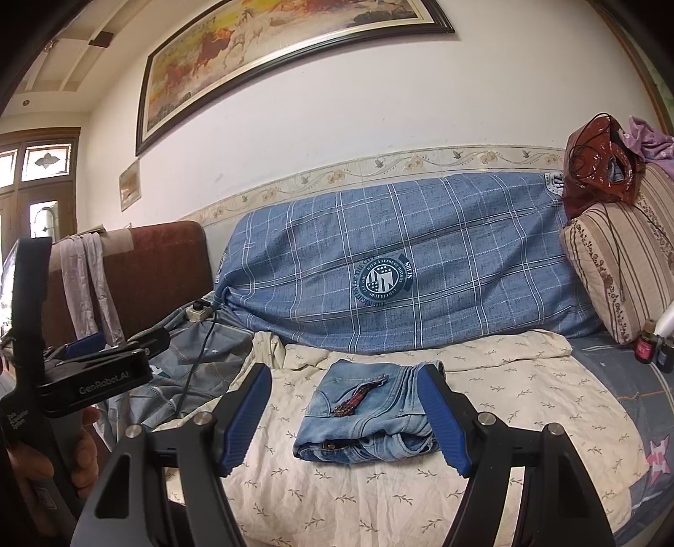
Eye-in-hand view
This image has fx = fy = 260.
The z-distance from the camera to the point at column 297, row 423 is 41.5 cm.
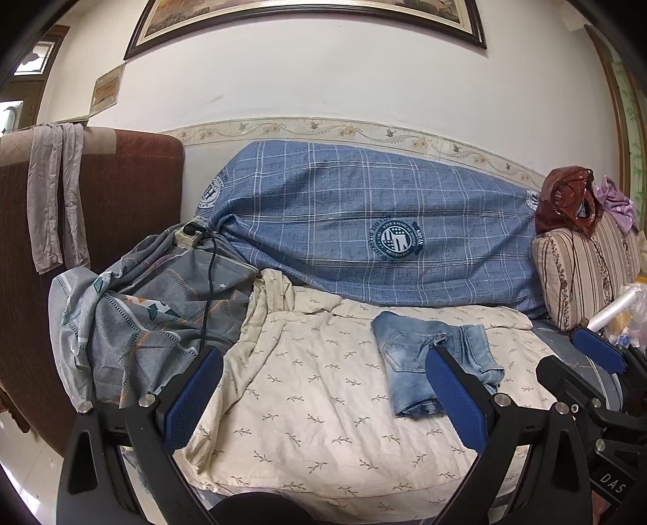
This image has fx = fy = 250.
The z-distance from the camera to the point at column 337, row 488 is 22.2 cm.
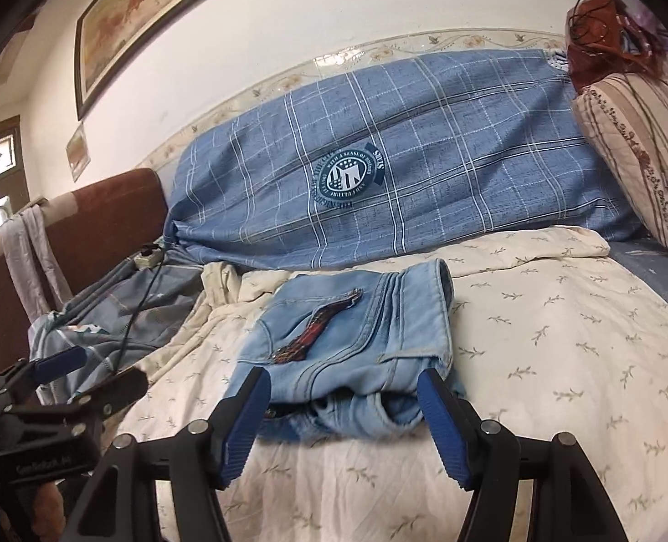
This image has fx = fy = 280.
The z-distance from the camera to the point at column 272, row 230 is 56.5 cm.
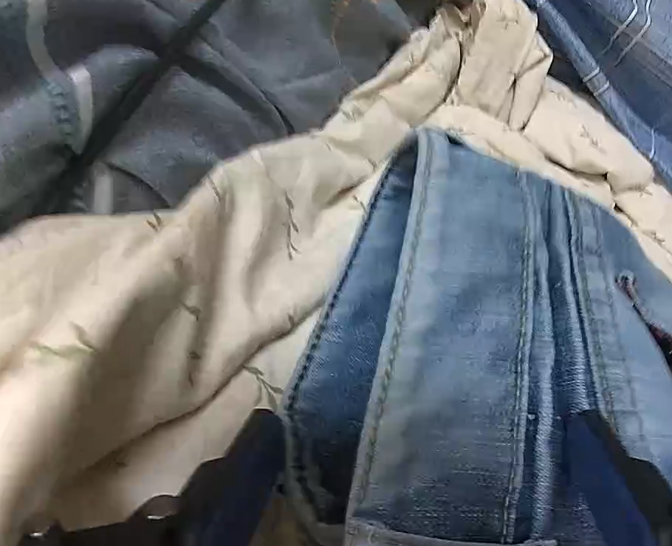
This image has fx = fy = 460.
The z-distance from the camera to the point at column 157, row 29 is 13.9 cm.
